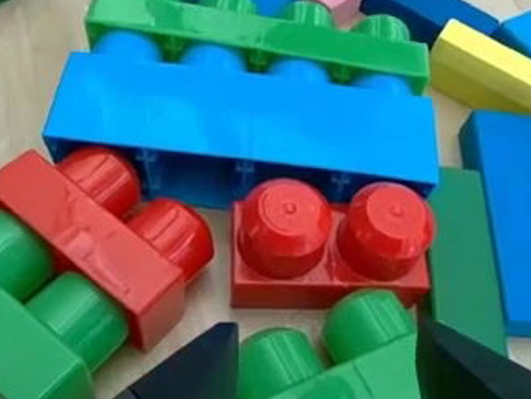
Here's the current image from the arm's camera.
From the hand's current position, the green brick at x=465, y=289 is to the right.
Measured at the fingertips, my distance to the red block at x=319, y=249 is 5.1 cm.
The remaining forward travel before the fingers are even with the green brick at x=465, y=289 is 6.4 cm.
